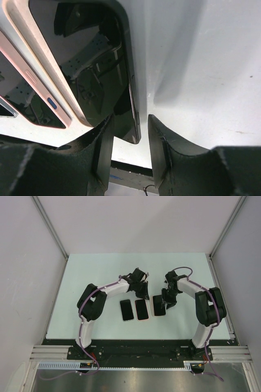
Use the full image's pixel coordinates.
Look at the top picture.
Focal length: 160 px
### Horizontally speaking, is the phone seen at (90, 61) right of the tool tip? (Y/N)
N

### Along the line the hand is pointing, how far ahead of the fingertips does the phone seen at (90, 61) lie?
Around 1.9 centimeters forward.

